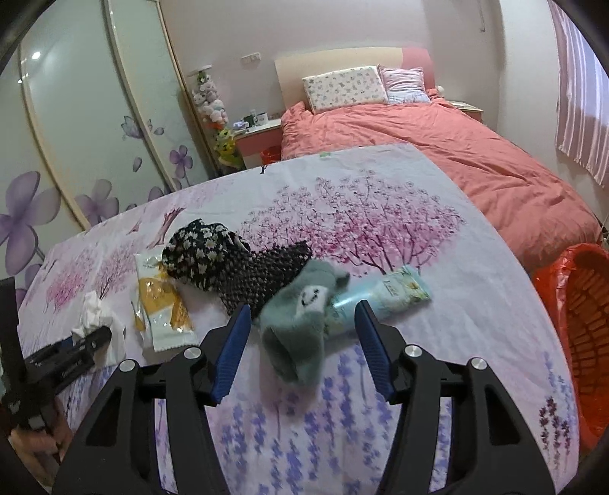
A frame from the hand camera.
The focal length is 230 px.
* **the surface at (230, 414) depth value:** 12.4 cm.
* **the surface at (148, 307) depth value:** 17.7 cm.
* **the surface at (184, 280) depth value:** 21.0 cm.
